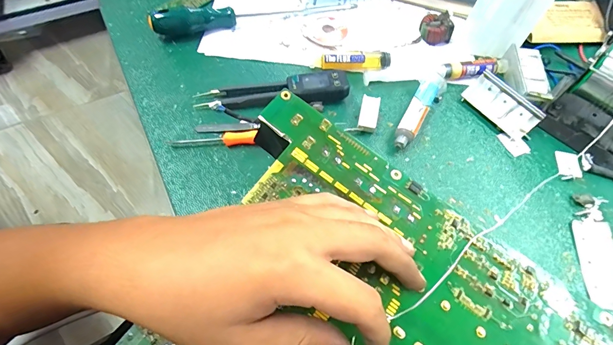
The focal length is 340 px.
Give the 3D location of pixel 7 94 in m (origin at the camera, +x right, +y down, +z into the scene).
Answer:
(-1.202, -0.315, 1.364)

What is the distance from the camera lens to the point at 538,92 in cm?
33.8

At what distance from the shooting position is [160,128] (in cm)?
31.2

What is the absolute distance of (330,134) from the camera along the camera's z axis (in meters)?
0.241

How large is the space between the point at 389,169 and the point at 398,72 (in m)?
0.161

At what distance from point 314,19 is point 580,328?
0.364 metres

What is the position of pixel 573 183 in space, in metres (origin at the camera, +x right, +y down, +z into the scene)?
(0.242, 0.010, 0.308)

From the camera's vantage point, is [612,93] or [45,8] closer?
[612,93]

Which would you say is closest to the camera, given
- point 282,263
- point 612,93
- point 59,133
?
point 282,263

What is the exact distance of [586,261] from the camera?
0.902 ft

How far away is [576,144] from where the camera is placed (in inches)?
12.91

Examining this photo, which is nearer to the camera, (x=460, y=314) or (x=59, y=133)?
(x=460, y=314)

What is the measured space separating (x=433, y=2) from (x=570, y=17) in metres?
0.158

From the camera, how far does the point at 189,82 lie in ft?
1.115

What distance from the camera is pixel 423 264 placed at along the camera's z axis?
215 mm

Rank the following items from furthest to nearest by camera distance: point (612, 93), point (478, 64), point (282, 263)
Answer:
point (478, 64) → point (612, 93) → point (282, 263)

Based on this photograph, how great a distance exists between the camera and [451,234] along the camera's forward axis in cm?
22.5

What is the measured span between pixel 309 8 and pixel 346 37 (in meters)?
0.068

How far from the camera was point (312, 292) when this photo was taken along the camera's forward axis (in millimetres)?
148

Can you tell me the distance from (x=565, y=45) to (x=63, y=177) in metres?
1.418

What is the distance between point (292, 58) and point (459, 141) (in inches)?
7.65

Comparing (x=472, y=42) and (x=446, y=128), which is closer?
(x=446, y=128)

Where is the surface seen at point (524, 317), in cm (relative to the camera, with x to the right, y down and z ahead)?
(13.3, 8.8, 20.7)
